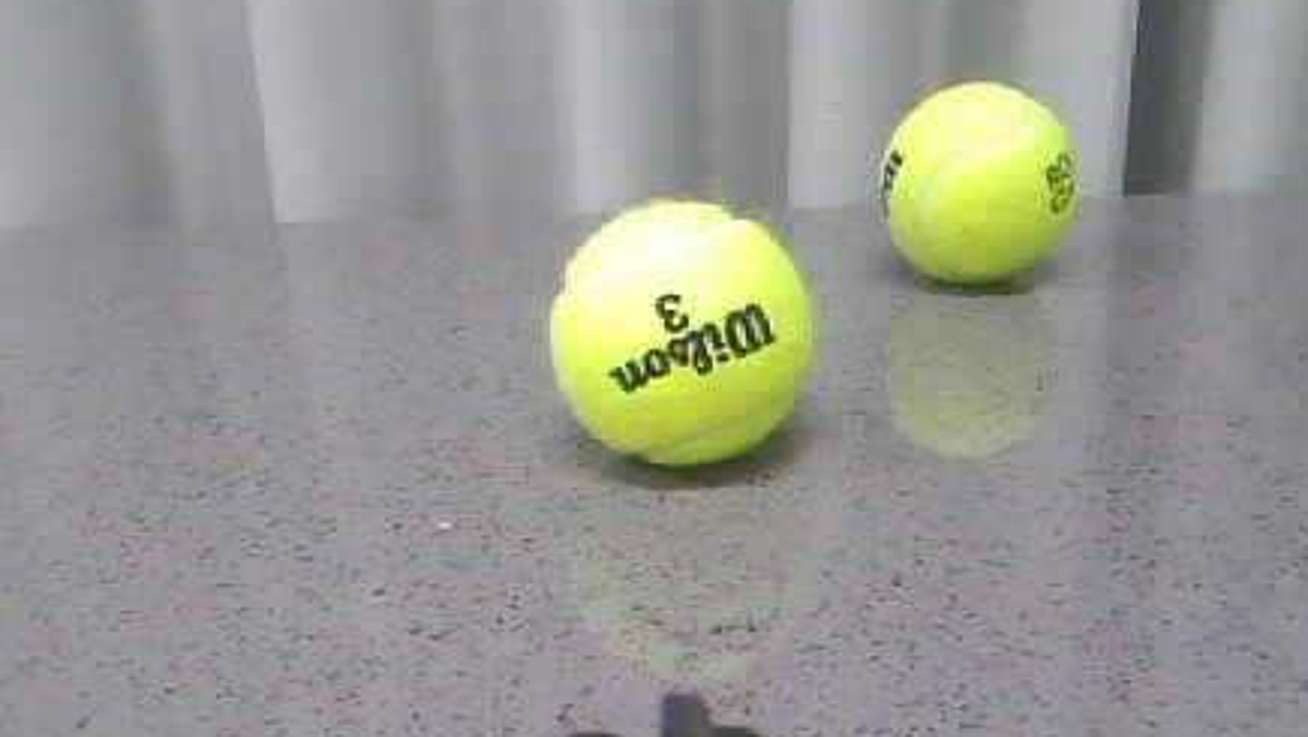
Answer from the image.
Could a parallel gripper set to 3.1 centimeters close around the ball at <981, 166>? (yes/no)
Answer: No
